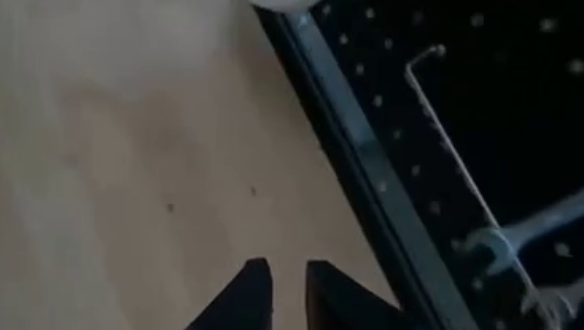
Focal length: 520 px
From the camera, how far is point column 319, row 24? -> Depth: 0.472 m.
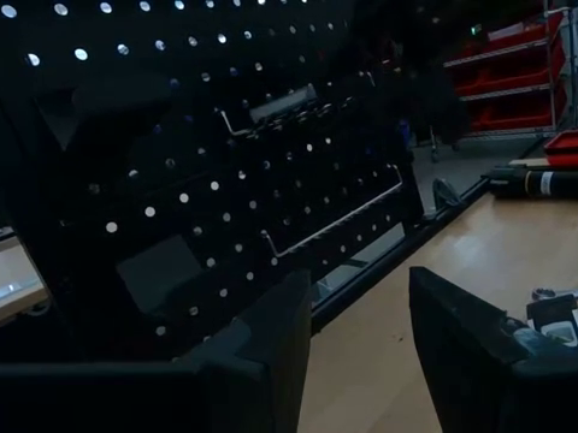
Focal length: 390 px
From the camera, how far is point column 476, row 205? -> Depth: 0.615 m.
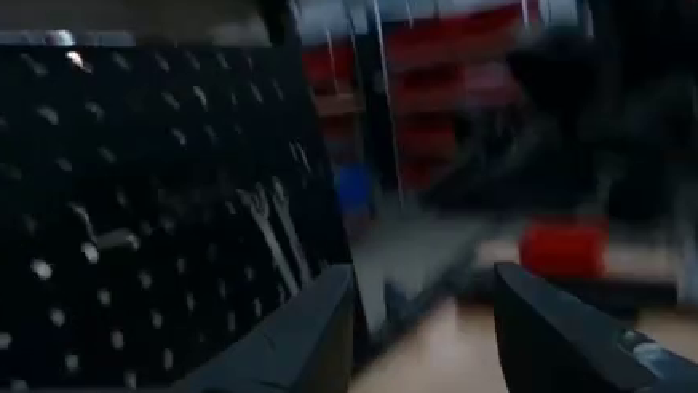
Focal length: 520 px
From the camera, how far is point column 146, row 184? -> Depth: 0.402 m.
